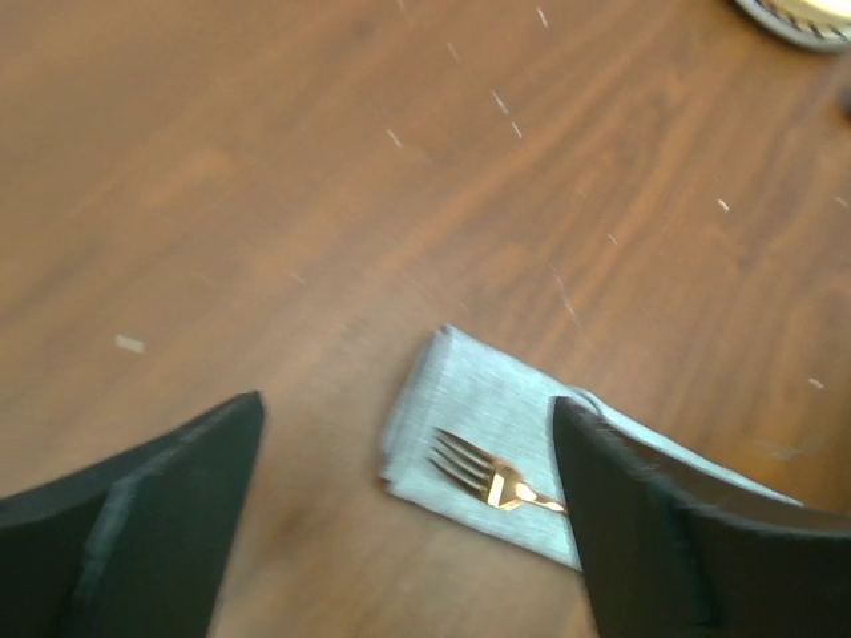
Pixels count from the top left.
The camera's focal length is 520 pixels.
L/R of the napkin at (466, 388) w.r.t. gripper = Right.
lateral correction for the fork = Right.
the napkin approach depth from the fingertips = 7.0 cm.
